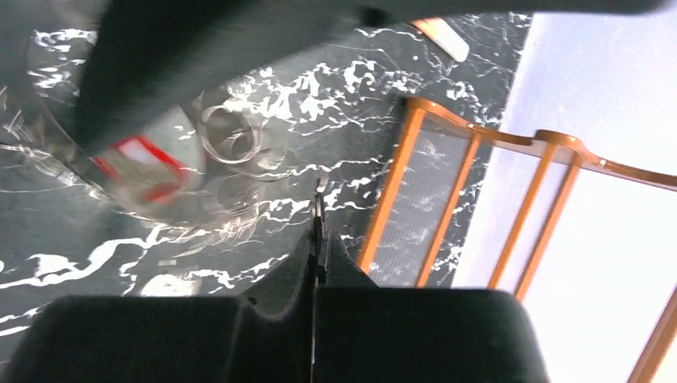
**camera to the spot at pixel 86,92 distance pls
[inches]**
3.2 inches

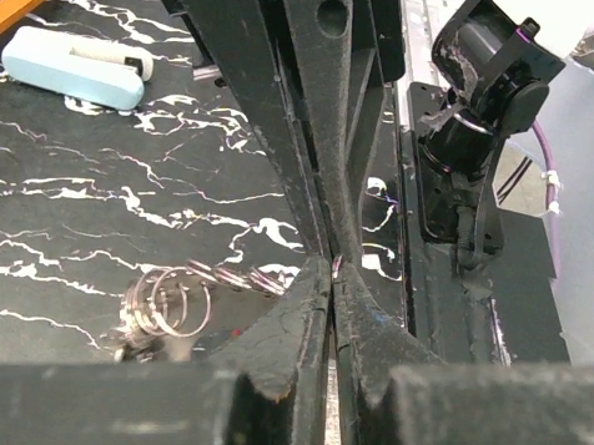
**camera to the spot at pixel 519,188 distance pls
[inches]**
19.1 inches

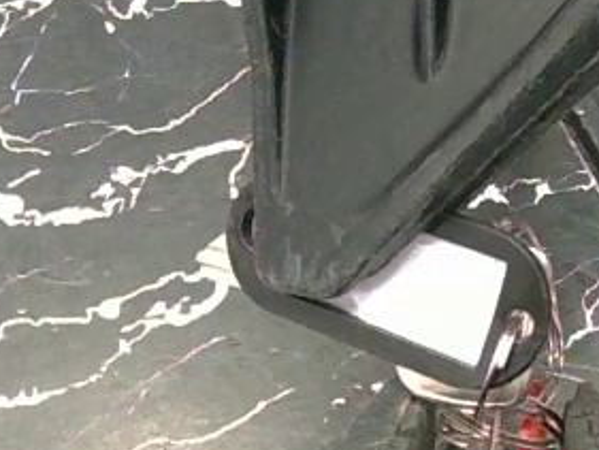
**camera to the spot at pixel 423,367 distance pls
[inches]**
4.7 inches

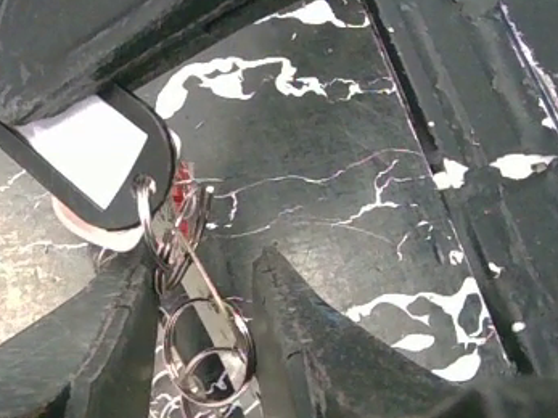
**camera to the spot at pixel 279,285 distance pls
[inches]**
4.6 inches

